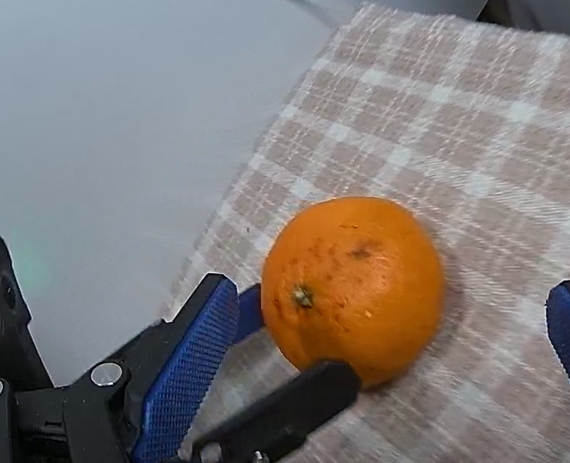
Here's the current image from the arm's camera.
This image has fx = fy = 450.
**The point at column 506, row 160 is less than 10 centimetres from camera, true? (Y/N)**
N

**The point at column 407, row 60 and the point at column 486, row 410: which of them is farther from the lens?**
The point at column 407, row 60

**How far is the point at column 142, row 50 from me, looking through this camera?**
24.6 centimetres

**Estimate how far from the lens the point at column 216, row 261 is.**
28.4 centimetres

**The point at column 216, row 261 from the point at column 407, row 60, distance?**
16.7 centimetres

